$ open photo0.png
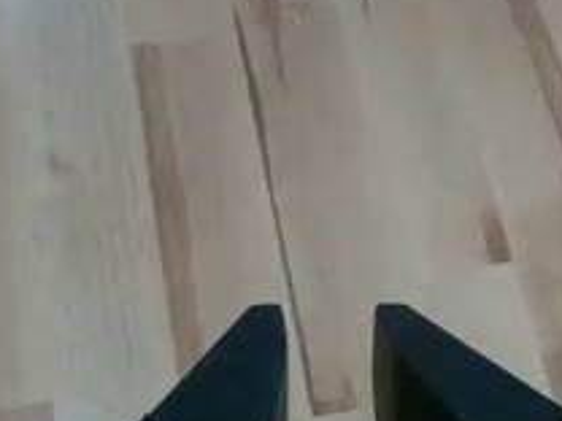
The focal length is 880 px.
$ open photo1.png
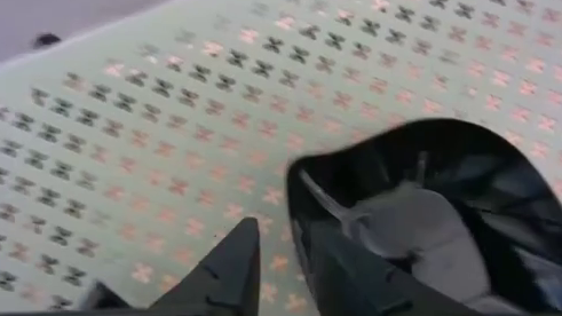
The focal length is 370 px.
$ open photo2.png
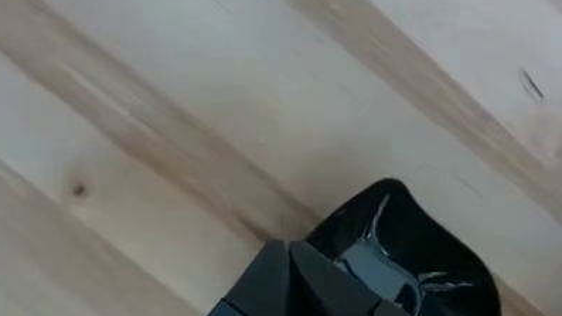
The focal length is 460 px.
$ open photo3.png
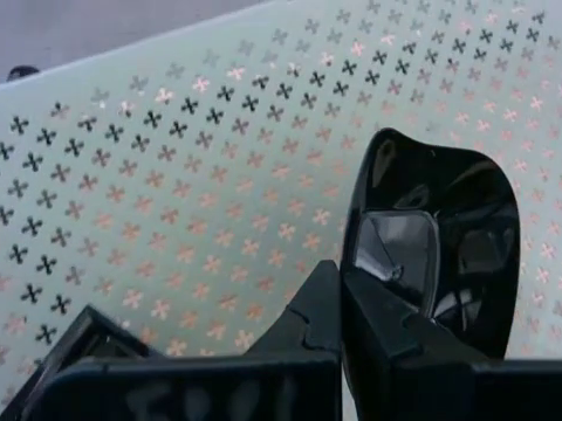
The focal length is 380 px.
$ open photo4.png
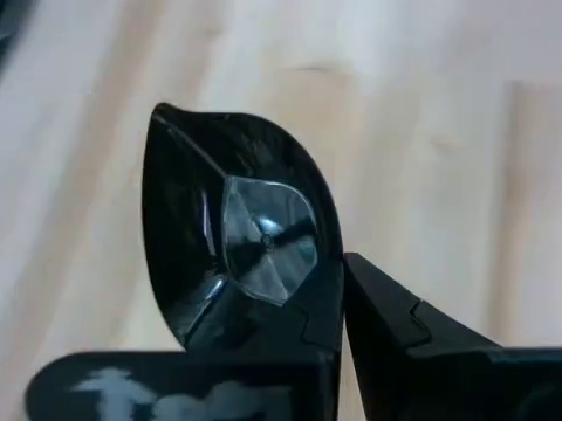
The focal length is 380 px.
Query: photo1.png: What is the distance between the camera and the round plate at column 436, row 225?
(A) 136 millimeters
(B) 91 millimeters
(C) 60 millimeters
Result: A
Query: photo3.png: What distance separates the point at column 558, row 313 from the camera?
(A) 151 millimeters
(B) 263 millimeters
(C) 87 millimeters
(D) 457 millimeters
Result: A
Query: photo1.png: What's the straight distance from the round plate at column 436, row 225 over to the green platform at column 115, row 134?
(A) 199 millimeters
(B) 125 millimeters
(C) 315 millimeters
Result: B
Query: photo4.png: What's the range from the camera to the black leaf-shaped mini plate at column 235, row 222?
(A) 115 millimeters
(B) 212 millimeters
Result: A
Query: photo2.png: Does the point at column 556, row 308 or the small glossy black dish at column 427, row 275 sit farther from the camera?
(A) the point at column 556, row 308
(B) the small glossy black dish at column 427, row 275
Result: A
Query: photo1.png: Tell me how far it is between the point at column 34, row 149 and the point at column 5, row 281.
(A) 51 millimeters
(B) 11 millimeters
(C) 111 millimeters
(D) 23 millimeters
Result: A
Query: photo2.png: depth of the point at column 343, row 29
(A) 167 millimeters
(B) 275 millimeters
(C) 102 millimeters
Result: A
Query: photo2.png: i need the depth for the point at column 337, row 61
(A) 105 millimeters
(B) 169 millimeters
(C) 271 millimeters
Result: B
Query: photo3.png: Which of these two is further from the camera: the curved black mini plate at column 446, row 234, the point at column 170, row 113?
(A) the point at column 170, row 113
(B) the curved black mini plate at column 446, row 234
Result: A
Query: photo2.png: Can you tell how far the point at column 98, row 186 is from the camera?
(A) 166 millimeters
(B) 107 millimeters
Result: A
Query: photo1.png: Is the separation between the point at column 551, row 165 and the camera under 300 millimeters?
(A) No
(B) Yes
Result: B
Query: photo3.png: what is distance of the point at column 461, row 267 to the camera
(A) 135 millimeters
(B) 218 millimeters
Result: A
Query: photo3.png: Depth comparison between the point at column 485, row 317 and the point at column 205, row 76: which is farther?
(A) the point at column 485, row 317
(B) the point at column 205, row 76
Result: B
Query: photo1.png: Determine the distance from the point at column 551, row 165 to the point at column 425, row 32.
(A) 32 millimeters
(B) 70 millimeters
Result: B
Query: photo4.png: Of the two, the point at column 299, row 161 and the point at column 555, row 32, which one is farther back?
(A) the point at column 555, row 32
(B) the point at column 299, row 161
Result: A
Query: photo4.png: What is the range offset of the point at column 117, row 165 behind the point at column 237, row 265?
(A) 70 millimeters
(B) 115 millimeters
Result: B
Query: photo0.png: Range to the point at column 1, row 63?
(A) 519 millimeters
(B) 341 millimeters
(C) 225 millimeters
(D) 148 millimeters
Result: B
